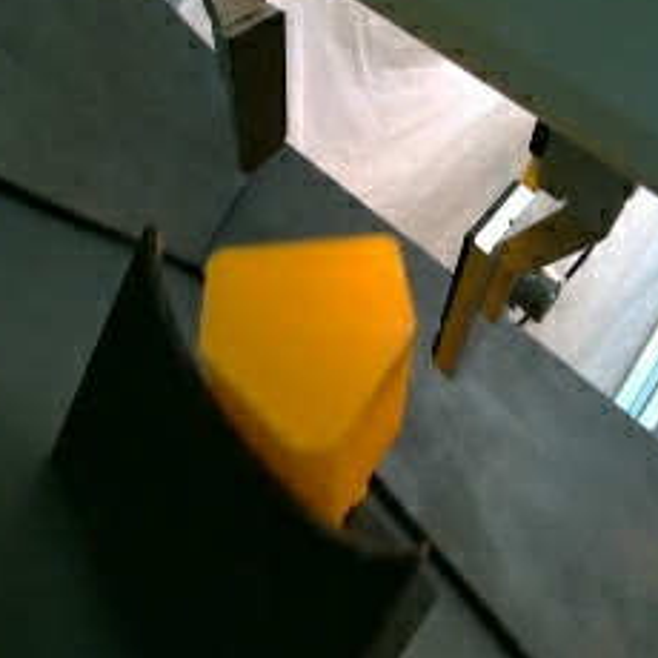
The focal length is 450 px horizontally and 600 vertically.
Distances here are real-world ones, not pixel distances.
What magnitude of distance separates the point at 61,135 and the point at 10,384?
220 millimetres

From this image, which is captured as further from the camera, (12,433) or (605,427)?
(605,427)

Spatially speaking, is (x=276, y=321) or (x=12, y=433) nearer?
(x=276, y=321)

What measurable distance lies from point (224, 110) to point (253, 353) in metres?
0.443

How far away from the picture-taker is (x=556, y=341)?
1.665 ft

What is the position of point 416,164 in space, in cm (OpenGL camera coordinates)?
(11.8, 16.8, -61.0)

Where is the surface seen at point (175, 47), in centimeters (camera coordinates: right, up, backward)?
(-15.8, 21.8, -45.3)

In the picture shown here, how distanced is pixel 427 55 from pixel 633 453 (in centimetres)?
48.8

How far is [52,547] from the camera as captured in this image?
0.445 feet

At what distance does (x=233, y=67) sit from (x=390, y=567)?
11.4 cm

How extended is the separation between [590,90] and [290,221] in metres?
0.453

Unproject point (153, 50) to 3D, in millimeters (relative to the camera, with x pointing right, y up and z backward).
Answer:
(-170, 202, -424)

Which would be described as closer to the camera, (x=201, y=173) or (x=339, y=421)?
(x=339, y=421)

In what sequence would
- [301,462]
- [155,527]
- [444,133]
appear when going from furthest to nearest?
[444,133] > [155,527] > [301,462]

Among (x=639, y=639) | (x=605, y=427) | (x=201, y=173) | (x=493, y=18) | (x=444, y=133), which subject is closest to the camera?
(x=493, y=18)

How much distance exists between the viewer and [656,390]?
0.425 m

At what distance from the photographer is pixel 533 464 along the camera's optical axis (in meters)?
0.351

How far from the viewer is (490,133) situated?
56.3cm

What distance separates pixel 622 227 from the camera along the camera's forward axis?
493mm

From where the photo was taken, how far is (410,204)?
1.959 feet

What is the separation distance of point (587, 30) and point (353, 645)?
99 millimetres

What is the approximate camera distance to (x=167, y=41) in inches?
17.43

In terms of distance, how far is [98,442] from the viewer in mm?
151
